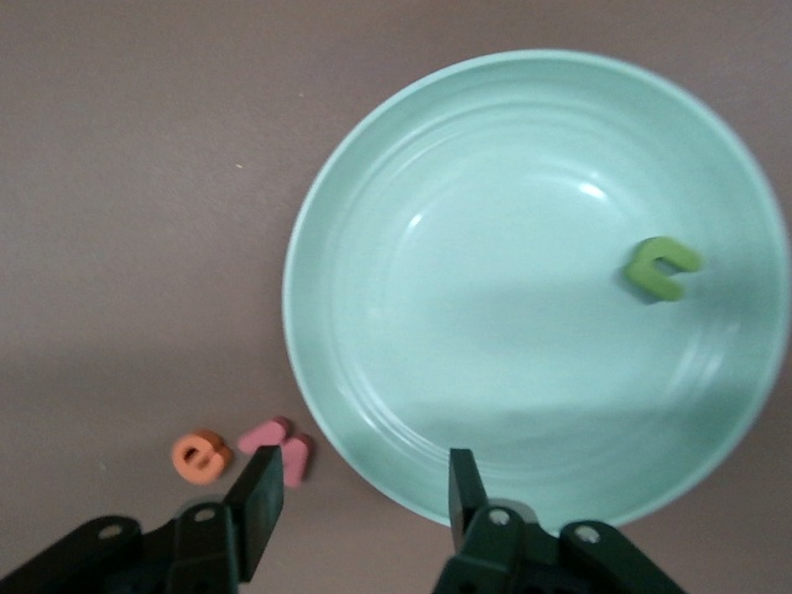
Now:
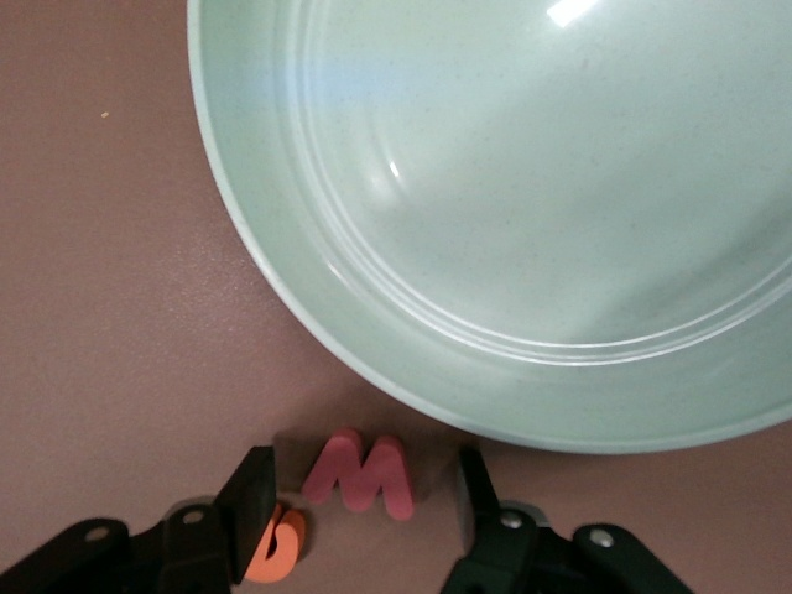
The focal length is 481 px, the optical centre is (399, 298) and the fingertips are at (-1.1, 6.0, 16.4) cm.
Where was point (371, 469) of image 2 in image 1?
[285, 449]
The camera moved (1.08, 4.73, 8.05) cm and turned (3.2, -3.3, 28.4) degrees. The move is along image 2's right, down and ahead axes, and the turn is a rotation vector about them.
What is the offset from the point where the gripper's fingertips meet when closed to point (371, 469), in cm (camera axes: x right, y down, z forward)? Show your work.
In image 1: (285, 449)
Lens distortion: small
Corrected for the turn = (285, 449) rotated by (-3.2, 3.3, -28.4) degrees = (404, 507)
Disparity in y = 507 − 469 = 38 px
Pixels from centre = 507 − 298 = 209 px
Depth = (focal length × move down − pixels from centre × move ahead) ÷ disparity = (481 × 4.73 − 209 × 8.05) ÷ 38 = (2275.13 − 1682.45) ÷ 38 = 592.68 ÷ 38 = 15.6 cm
Right of the camera = (x − centre x) × depth ÷ focal length = (371 − 399) × 15.6 ÷ 481 = -0.9 cm
Down from the camera = (y − centre y) × depth ÷ focal length = (469 − 298) × 15.6 ÷ 481 = 5.5 cm
From the fingertips = (right, down, depth) − fingertips = (-0.9, 5.5, 15.6) − (-1.1, 6.0, 16.4) = (0.2, -0.5, -0.8) cm
Between the fingers? yes
